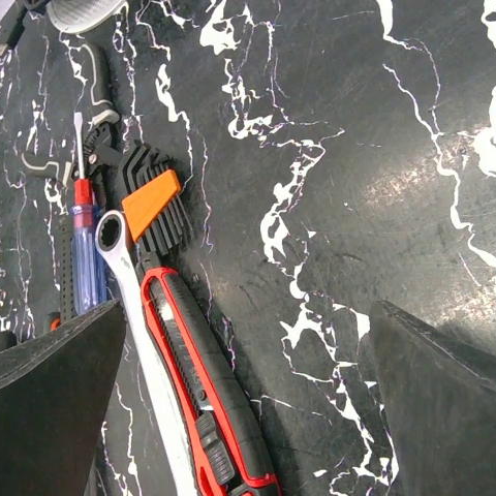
Input: Would the hand remain short of the screwdriver at 90,289 following a 6 inches forward move along its axis? (yes/no)
Output: No.
Input: Determine the left-right offset of the red-black handle at 163,283 from the fingertips. Measure in inches.
Output: 1.6 inches to the left.
Input: left or right to line up w/ the screwdriver at 90,289?
Output: Left.
Input: What advance is still needed to bring the fingertips level with the red-black handle at 163,283? Measure in inches.
Output: About 2.6 inches.
